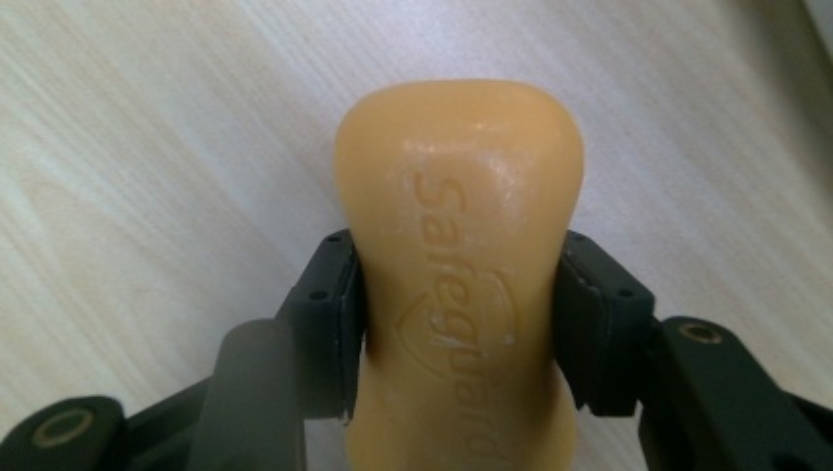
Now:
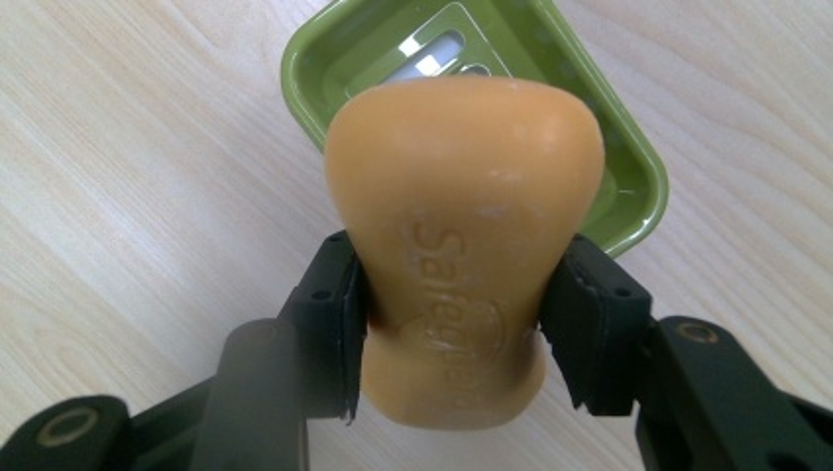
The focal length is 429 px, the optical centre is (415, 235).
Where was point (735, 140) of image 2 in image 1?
out of view
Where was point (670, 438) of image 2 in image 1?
on the gripper
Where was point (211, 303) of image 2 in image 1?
hidden
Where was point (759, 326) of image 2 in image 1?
out of view
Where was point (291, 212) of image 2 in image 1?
[653, 111]
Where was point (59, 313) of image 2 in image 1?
[183, 261]
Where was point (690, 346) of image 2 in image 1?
on the gripper
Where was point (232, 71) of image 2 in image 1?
out of view
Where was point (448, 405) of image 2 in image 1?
moved
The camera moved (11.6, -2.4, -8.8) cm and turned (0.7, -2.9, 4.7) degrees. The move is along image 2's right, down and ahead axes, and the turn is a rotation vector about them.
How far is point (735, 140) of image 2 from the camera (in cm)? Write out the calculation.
In image 1: out of view, so can't triangulate
Estimated depth ≈ 17.5 cm
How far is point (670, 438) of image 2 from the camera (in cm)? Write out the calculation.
In image 1: it moves with the camera, so can't triangulate
Estimated depth ≈ 6.5 cm
